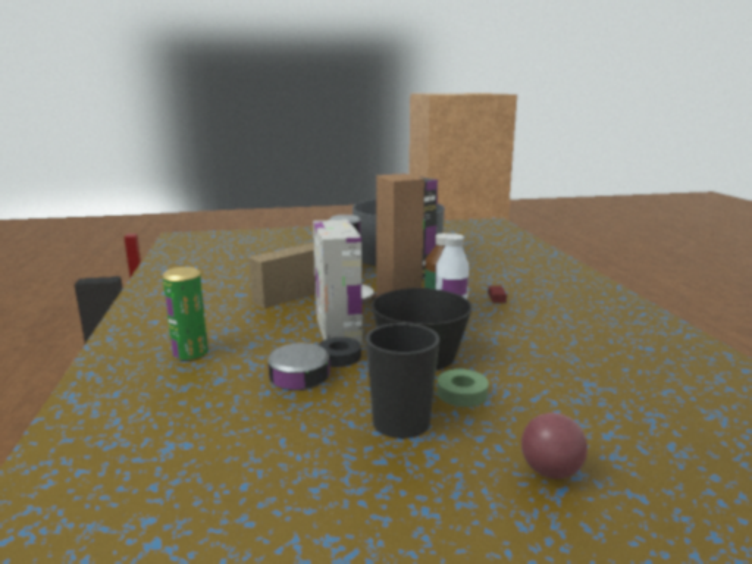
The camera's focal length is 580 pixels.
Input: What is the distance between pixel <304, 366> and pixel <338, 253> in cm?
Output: 19
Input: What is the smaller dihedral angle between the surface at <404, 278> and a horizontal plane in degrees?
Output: 90
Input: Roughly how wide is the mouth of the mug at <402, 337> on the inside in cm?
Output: 8
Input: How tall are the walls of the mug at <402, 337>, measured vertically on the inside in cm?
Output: 11
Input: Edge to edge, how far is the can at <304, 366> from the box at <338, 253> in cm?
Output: 6
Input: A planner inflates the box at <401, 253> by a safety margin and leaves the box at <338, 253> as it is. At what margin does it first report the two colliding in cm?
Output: 7
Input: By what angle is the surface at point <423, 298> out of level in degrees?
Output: 76
